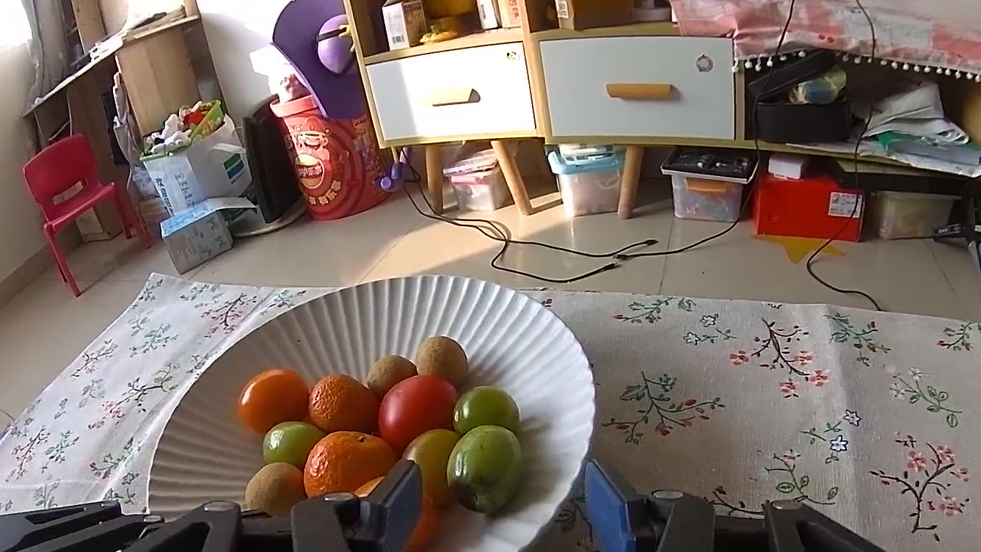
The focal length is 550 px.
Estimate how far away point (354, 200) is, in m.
1.327
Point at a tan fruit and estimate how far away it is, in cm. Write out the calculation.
Position in the image: (439, 357)
Edge pixels: (418, 349), (467, 368)
Apparent size = sqrt((467 - 418)^2 + (368 - 349)^2) = 53 px
Real size ≈ 2.4 cm
Distance from the camera = focal length * real size / apparent size = 550 * 2.4 / 53 = 24.9 cm
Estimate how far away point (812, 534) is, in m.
0.073
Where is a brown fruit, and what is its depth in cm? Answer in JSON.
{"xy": [276, 487], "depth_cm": 20.4}
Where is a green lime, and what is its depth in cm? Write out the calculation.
Position in the image: (480, 407)
Edge pixels: (454, 410), (518, 409)
Apparent size = sqrt((518 - 454)^2 + (410 - 409)^2) = 64 px
Real size ≈ 2.5 cm
Distance from the camera = focal length * real size / apparent size = 550 * 2.5 / 64 = 21.5 cm
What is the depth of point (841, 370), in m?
0.238
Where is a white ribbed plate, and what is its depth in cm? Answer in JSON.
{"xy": [516, 344], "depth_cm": 25.9}
